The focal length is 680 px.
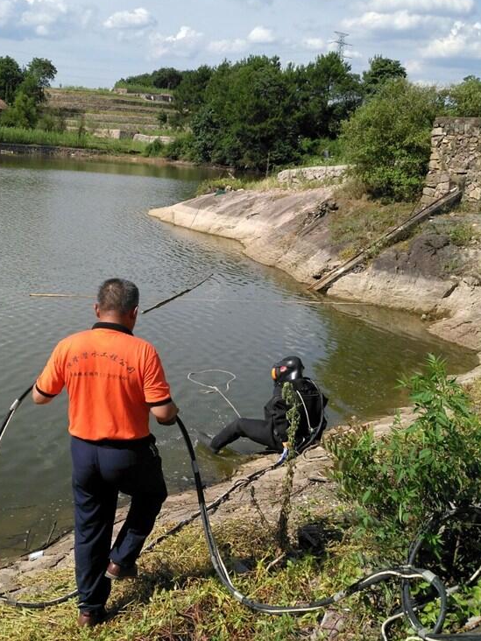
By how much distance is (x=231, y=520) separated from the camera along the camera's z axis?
6.03m

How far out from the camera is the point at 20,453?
27.4 feet

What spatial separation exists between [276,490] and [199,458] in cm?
214

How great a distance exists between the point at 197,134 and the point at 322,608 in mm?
70765

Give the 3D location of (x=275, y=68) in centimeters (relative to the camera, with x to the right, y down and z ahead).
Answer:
(340, -2483, 6702)

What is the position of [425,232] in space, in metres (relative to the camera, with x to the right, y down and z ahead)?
(5.11, -2.45, 19.16)

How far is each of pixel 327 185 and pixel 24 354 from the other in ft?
56.9

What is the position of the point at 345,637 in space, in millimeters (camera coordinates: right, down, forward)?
(595, 1810, 3901)

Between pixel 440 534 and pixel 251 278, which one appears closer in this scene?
pixel 440 534

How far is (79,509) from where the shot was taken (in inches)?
173

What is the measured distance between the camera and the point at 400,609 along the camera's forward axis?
392 centimetres

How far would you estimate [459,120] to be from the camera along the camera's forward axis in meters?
20.1

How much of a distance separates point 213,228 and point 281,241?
20.2ft

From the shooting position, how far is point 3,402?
32.1 feet

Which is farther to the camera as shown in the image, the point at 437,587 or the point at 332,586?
the point at 332,586

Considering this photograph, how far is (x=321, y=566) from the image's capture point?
4934mm

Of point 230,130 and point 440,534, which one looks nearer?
point 440,534

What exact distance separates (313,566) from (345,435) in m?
0.99

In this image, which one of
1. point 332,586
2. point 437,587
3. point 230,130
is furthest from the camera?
point 230,130

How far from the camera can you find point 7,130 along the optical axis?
7176 centimetres

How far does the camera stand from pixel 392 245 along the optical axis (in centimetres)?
1966

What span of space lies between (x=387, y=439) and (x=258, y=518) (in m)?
1.78

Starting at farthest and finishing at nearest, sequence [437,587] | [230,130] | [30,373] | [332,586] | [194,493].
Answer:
[230,130]
[30,373]
[194,493]
[332,586]
[437,587]
